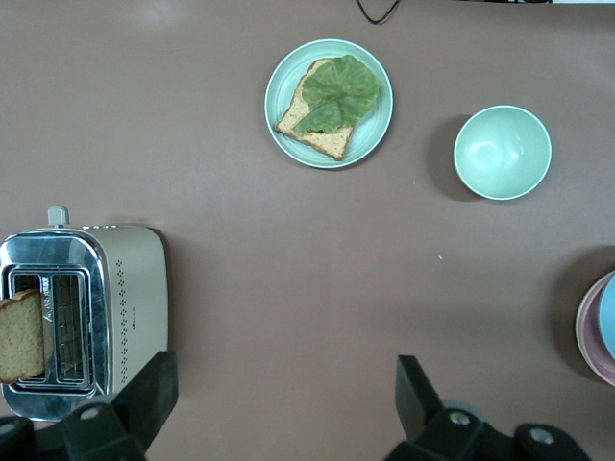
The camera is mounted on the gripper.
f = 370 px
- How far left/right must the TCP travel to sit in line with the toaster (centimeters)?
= left 27.6
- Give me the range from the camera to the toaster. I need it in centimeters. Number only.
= 47.2
